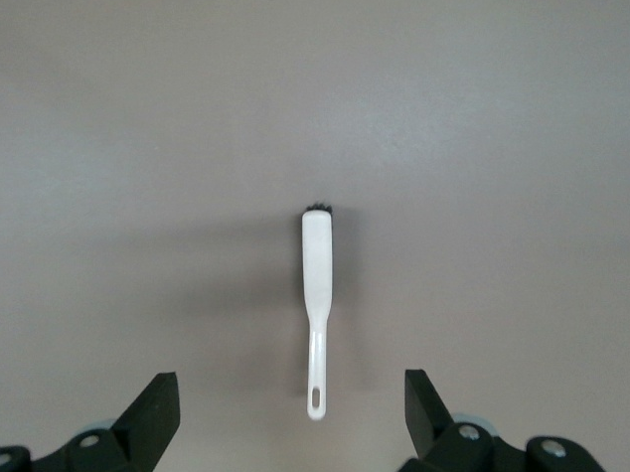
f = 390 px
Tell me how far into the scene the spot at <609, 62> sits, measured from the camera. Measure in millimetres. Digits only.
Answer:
487
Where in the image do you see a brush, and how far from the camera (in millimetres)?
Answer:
<317, 304>, 535 mm
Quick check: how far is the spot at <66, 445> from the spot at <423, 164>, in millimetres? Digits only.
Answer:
495
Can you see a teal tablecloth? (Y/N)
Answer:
N.
